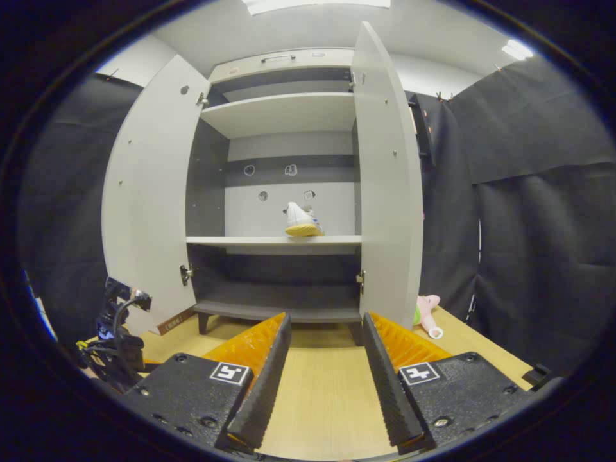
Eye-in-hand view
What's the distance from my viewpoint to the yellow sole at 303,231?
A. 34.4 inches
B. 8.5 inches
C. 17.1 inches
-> C
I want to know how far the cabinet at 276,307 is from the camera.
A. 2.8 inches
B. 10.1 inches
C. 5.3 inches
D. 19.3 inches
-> D
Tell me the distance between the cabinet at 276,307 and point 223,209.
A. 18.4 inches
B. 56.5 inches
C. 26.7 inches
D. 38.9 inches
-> A
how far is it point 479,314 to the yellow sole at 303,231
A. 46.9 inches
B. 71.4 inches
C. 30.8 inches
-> A
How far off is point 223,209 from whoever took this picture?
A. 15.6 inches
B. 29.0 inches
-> B
